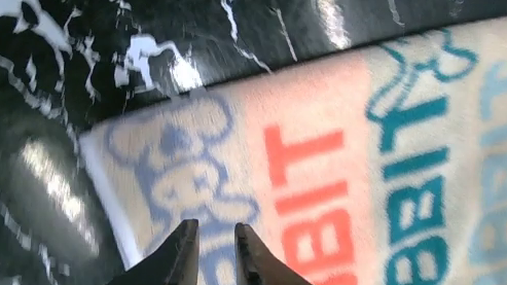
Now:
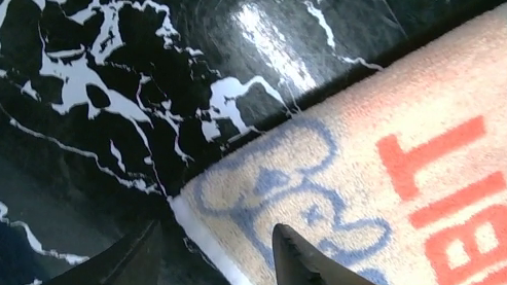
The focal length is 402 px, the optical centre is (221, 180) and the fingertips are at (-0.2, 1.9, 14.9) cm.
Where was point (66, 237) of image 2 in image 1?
out of view
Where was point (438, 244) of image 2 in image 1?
[293, 234]
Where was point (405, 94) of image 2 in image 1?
[291, 92]
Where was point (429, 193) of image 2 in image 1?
[294, 186]
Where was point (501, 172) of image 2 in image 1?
[347, 180]
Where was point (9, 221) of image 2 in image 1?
out of view
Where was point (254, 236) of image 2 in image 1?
[145, 187]
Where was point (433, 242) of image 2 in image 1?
[289, 231]
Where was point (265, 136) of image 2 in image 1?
[176, 101]
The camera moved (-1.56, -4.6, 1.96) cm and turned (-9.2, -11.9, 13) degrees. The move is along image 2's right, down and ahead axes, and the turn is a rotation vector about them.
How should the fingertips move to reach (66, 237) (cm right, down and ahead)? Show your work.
Match in image 1: out of view, so can't triangulate
Depth by eye ≈ 16.0 cm
Right of the camera = (x − centre x) × depth ÷ focal length = (66 − 221) × 16.0 ÷ 402 = -6.2 cm
Down from the camera = (y − centre y) × depth ÷ focal length = (237 − 180) × 16.0 ÷ 402 = 2.3 cm
From the fingertips = (right, down, depth) − fingertips = (-6.2, 2.3, 16.0) − (-0.2, 1.9, 14.9) = (-6.0, 0.4, 1.1) cm
If I closed now, would that point be between the fingertips? no
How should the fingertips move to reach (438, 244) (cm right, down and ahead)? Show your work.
Match in image 1: (293, 234)
Lens distortion: small
Corrected for the turn = (293, 234) rotated by (9.2, 11.9, -13) degrees = (386, 142)
Disparity in y = 142 − 244 = -102 px
Pixels from centre = 142 − 180 = -38 px
Depth = (focal length × move down − pixels from centre × move ahead) ÷ disparity = (402 × (-4.6) − (-38) × 1.96) ÷ (-102) = (-1849.2 − (-74.48)) ÷ (-102) = -1774.72 ÷ (-102) = 17.4 cm
Right of the camera = (x − centre x) × depth ÷ focal length = (438 − 221) × 17.4 ÷ 402 = 9.4 cm
Down from the camera = (y − centre y) × depth ÷ focal length = (244 − 180) × 17.4 ÷ 402 = 2.8 cm
From the fingertips = (right, down, depth) − fingertips = (9.4, 2.8, 17.4) − (-0.2, 1.9, 14.9) = (9.6, 0.9, 2.5) cm
If I closed now, would that point be between the fingertips? no
